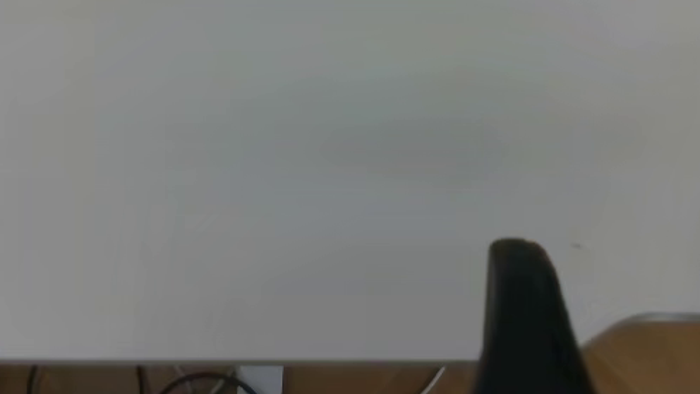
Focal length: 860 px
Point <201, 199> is 0.0 centimetres above the table.
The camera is 45.7 centimetres above the table.
